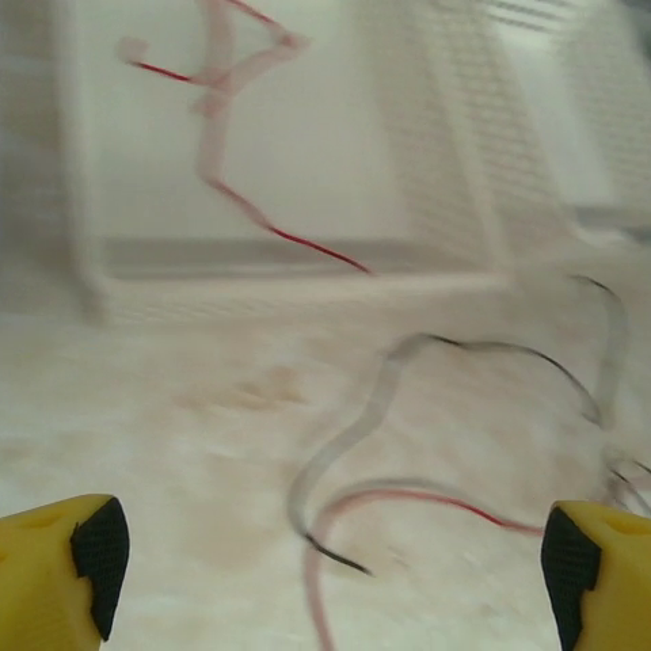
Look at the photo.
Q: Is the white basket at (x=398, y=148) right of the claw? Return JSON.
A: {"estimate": true}
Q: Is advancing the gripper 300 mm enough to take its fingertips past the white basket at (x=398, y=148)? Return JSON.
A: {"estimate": false}
